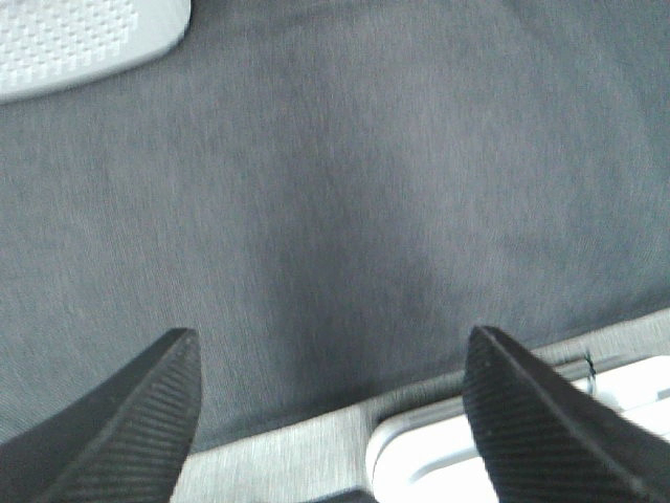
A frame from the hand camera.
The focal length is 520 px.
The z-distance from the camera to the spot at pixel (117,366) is 34.8 centimeters.
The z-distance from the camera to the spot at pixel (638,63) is 39.9 centimeters.
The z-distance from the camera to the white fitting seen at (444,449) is 32.5 centimeters.
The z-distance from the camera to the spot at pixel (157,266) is 36.1 centimeters.
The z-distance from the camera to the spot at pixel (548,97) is 39.2 centimeters.
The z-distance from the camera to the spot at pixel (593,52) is 40.0 centimeters.
